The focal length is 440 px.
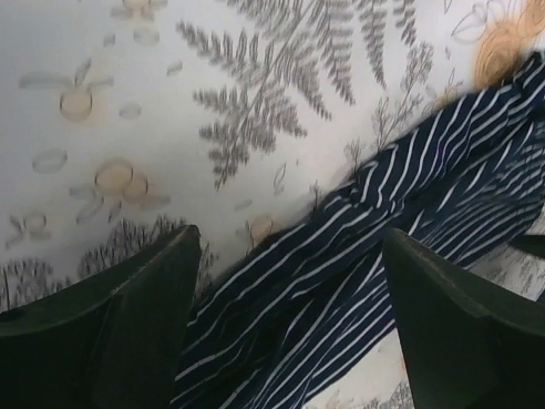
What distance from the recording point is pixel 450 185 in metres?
0.21

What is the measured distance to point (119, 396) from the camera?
0.286 feet

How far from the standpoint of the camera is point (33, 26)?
0.354 ft

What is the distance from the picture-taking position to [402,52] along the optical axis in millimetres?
177

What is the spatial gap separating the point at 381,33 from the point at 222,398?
0.16 meters

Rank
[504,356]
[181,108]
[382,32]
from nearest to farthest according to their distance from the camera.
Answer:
1. [504,356]
2. [181,108]
3. [382,32]

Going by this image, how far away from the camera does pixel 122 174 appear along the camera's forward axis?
0.13 m

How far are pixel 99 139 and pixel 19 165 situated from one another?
0.070 ft

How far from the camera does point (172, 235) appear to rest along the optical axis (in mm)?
135

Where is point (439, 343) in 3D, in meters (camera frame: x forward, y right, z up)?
(0.092, 0.036, -0.029)

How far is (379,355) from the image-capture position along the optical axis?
25.0 centimetres

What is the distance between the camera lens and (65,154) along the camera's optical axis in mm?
123

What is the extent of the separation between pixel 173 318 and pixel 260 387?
7.1cm

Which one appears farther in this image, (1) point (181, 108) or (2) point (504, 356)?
(1) point (181, 108)

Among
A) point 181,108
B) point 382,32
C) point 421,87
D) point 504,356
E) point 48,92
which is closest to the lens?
point 504,356

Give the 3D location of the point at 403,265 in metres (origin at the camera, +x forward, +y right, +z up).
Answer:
(0.121, 0.037, -0.017)

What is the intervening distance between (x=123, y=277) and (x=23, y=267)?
48 mm

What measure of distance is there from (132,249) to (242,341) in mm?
57

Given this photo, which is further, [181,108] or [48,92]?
[181,108]

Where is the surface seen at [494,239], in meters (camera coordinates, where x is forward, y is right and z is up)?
(0.245, 0.128, -0.021)

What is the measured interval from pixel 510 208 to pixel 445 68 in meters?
0.10

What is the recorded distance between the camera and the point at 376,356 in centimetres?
24.9
